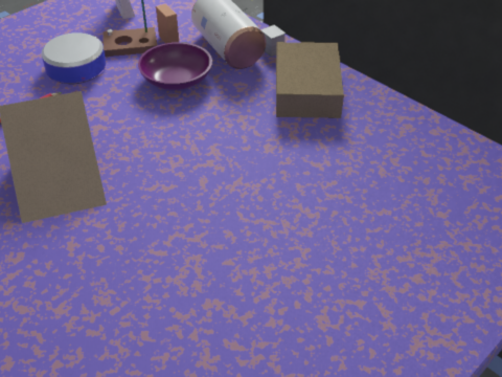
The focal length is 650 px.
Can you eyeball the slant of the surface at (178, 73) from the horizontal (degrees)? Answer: 0°
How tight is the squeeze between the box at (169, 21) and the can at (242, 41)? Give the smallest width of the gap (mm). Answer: 26 millimetres
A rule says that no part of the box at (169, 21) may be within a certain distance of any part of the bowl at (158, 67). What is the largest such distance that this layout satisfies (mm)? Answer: 31 millimetres
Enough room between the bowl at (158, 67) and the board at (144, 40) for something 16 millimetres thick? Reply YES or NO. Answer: YES
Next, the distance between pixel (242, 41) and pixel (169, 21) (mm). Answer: 123 millimetres
